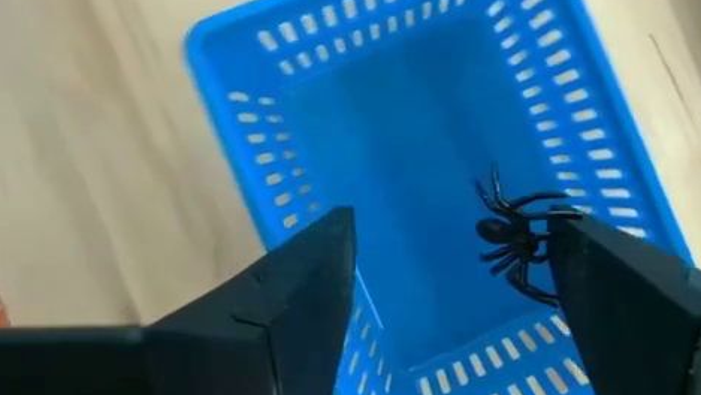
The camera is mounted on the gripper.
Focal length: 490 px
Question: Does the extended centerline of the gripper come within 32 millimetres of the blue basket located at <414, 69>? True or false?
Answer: True.

